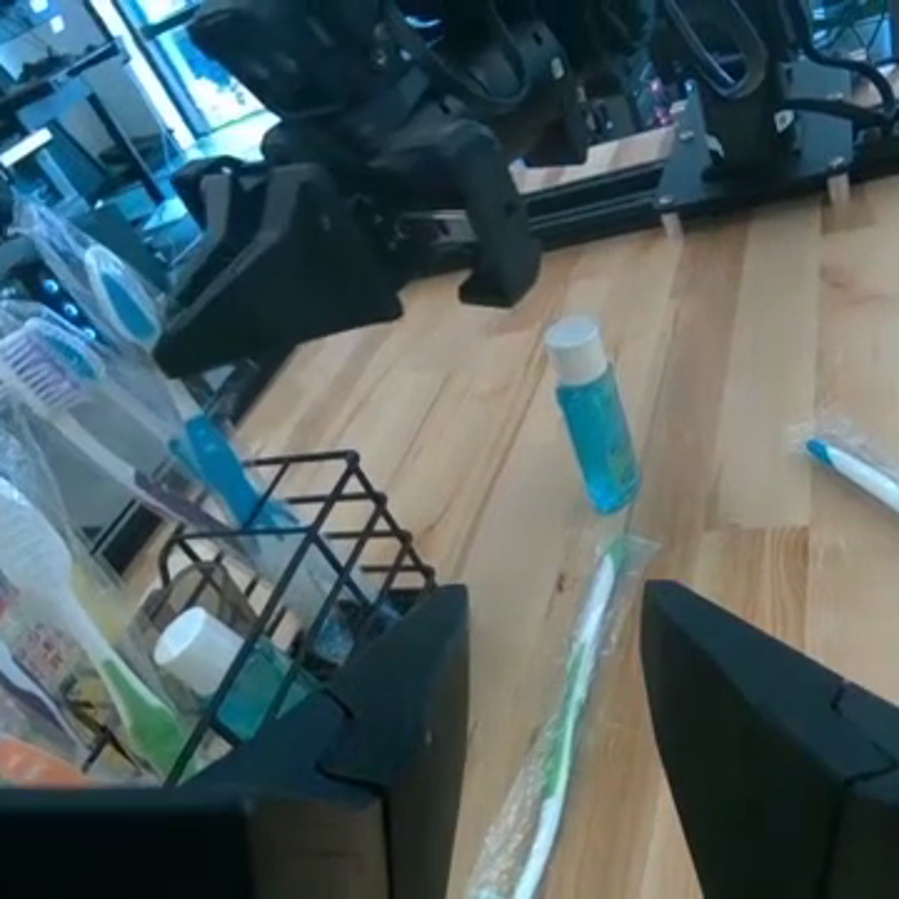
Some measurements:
Q1. Would the gripper still be short of the small blue bottle at (588, 378) after advancing 40 centimeters in the direction it points? Format: JSON
A1. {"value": false}

Q2. Is my end effector aligned on the small blue bottle at (588, 378) inside 2.1 centimeters? Format: JSON
A2. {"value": false}

Q3. How far is the toothbrush at (26, 545) from me, looking through this camera, in cm? Format: JSON
A3. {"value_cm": 18.1}

